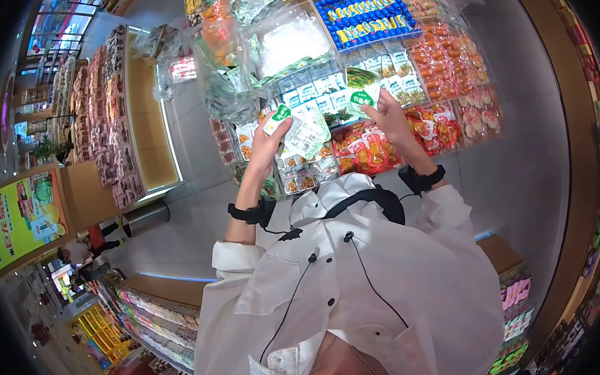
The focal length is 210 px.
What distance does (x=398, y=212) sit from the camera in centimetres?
51.4

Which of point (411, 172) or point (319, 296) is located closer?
point (319, 296)

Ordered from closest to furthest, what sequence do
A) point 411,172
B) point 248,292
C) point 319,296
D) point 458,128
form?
1. point 319,296
2. point 248,292
3. point 411,172
4. point 458,128

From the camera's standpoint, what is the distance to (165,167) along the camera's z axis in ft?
6.378

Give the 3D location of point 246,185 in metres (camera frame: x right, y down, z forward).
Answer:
(-0.105, -0.004, 0.410)

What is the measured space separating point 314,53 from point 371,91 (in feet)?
0.953

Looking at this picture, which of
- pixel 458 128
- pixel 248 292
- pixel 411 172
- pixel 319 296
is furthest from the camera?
pixel 458 128

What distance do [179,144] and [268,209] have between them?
77.25 inches

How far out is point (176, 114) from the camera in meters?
1.882

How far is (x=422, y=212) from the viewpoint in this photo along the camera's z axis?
1.368 feet

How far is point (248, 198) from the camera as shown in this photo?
0.413m

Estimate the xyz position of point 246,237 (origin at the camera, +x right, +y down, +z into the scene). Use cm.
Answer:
(-10.9, 10.2, 41.4)

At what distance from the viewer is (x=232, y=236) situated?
406mm

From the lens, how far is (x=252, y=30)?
55.8 cm

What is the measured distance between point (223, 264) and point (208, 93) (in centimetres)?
59.5

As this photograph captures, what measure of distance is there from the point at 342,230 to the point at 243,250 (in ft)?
0.656

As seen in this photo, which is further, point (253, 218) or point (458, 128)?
point (458, 128)

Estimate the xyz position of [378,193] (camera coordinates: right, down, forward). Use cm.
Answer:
(21.3, 1.6, 54.7)

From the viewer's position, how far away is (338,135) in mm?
830

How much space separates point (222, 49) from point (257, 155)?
65.0 centimetres

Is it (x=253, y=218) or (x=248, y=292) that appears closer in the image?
(x=248, y=292)

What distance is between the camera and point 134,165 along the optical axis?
1424mm

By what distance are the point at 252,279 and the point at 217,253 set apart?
106mm
